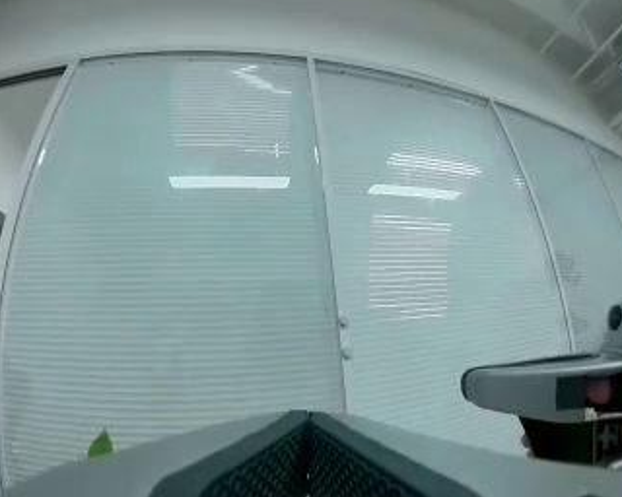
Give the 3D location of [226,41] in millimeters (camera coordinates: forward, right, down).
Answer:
(1241, -399, -1003)

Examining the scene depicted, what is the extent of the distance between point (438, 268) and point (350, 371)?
49.1 centimetres

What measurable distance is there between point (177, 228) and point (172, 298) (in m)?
0.222

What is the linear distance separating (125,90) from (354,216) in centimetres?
107.2

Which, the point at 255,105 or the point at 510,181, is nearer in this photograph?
the point at 255,105

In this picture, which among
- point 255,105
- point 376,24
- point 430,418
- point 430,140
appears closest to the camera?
point 430,418

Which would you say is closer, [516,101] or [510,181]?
[510,181]

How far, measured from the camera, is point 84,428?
0.602 m

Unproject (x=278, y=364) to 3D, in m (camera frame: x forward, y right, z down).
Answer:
(0.784, -0.091, 0.326)

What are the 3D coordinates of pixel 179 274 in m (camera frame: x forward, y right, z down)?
(0.820, -0.388, 0.074)

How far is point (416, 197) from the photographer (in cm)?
111.0

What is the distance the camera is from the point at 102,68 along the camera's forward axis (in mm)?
1058

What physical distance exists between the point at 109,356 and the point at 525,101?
2.633 m

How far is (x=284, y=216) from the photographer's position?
3.140ft

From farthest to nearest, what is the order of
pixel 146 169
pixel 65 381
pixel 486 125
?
pixel 486 125
pixel 146 169
pixel 65 381

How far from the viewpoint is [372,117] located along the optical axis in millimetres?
1228

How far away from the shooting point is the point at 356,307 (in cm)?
89.0

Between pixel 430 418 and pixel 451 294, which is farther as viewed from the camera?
pixel 451 294

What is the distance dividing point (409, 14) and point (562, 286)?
199.1 centimetres

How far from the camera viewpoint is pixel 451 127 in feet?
4.397

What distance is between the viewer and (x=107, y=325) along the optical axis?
722 millimetres

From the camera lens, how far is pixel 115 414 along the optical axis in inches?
25.15

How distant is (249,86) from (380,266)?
91.0 centimetres
